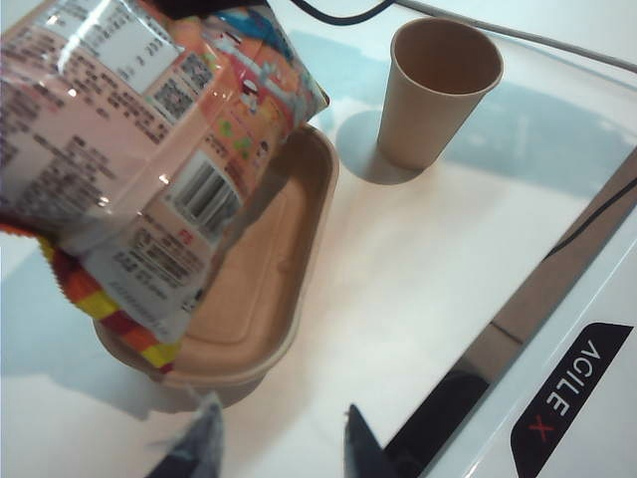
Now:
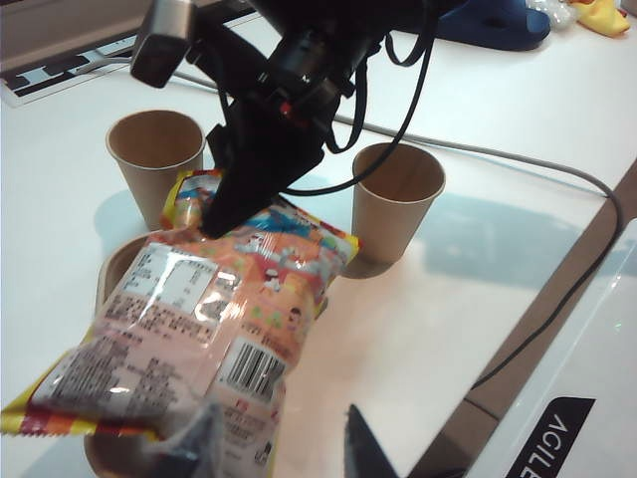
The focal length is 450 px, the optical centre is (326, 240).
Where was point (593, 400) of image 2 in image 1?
[631, 328]
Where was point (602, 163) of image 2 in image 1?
out of view
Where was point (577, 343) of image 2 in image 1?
[620, 265]
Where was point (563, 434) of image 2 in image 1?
[596, 361]
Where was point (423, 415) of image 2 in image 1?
[446, 334]
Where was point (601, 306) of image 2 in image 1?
out of view
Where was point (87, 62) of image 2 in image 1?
out of view
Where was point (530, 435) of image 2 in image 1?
[560, 361]
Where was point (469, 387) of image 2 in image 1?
[498, 308]
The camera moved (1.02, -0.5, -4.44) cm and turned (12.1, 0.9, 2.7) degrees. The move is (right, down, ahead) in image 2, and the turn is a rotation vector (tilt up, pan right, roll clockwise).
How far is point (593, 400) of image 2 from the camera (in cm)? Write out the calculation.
Match in image 1: (631, 328)
Lens distortion: small
Without the rotation = (631, 328) rotated by (-12.1, -0.9, -2.7) degrees = (646, 415)
Disparity in x = 646 − 593 = 53 px
Pixels from centre = 646 − 326 = 320 px
Depth = (focal length × move right − pixels from centre × move ahead) / disparity = (450 × 1.02 − 320 × (-4.44)) / 53 = (459 − (-1420.8)) / 53 = 1879.8 / 53 = 35.5 cm
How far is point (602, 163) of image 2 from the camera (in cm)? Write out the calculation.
Match in image 1: out of view, so can't triangulate
Depth ≈ 55.0 cm
